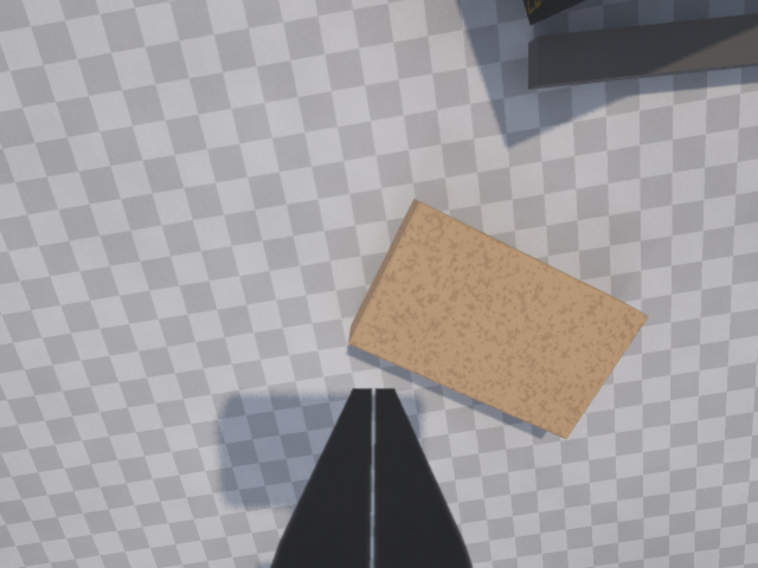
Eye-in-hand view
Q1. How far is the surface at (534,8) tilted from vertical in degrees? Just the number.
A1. 0

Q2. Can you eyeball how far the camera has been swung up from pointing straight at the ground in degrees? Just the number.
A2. 15

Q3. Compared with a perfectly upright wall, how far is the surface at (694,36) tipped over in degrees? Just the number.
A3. 90

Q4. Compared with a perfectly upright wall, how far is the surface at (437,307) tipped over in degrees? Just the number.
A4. 90

